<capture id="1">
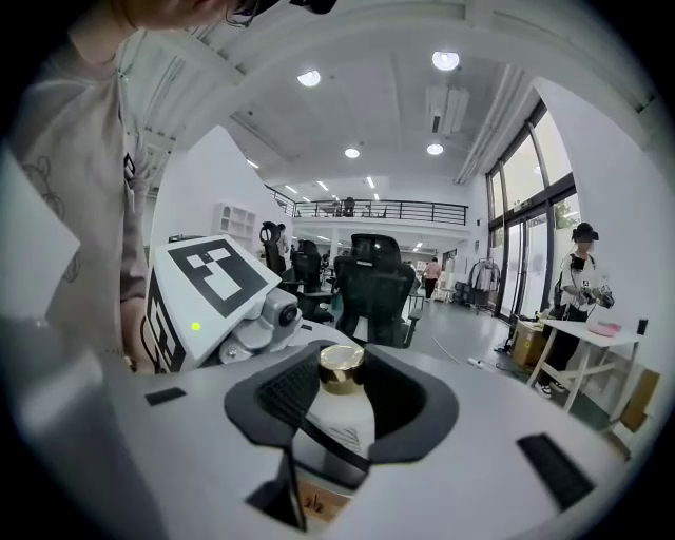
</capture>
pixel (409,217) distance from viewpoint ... 5.88 m
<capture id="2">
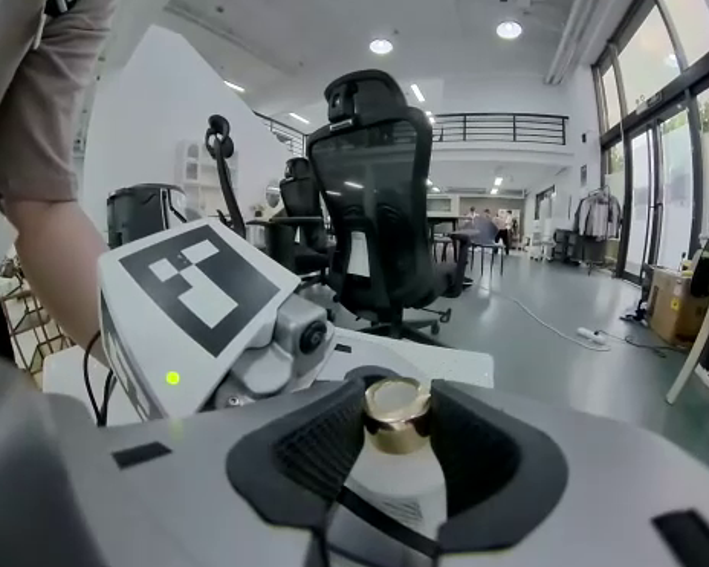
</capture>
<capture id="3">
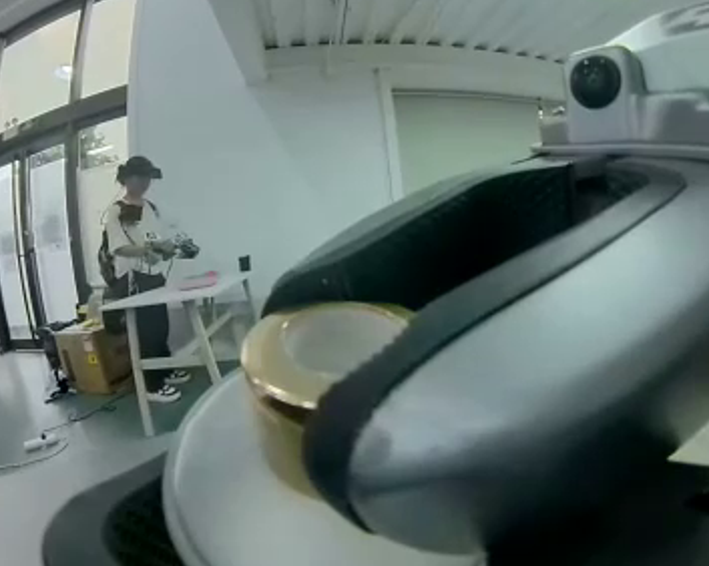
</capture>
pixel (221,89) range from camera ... 2.27 m
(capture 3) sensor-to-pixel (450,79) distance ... 2.54 m
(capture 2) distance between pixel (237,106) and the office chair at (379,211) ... 4.53 m
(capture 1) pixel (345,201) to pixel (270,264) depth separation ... 5.62 m
